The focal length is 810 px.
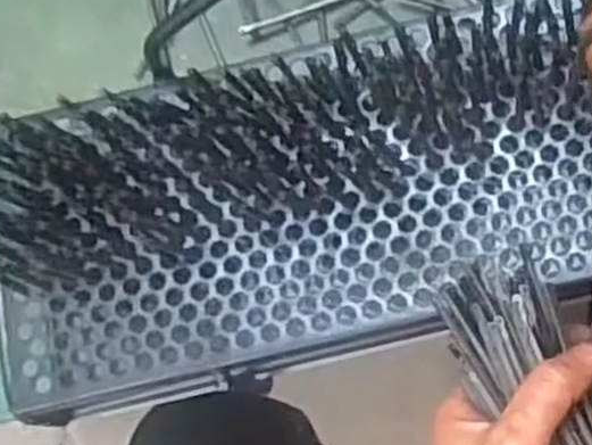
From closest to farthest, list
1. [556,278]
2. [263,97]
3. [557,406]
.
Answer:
[557,406] < [556,278] < [263,97]

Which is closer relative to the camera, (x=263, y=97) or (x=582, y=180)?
(x=582, y=180)

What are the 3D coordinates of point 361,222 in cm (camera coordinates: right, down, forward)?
(3.2, 0.0, 37.9)

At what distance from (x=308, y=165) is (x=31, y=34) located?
24.3 cm

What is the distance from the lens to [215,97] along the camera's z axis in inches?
15.64

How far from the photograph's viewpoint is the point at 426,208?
0.371 metres

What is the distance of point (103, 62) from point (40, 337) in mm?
195

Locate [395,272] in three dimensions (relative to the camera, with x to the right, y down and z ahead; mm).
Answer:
(46, 23, 368)

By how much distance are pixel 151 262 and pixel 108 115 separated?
0.067 metres

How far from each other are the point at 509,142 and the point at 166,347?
18.1 cm

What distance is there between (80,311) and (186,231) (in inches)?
2.39

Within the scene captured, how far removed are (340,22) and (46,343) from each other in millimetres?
237

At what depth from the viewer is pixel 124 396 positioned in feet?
1.309

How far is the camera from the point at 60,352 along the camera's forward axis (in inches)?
16.08

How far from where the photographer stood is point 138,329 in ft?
1.305

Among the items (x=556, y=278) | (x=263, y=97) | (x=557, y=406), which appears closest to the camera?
(x=557, y=406)

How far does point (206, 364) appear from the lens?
385 mm

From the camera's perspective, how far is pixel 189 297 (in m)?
0.394

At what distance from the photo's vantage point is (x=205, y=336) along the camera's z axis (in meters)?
0.387

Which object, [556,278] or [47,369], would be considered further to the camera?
[47,369]

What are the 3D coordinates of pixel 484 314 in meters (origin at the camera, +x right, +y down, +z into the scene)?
(0.079, 0.038, 0.332)

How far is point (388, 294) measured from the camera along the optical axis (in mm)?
366

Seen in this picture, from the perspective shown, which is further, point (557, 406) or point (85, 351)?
point (85, 351)
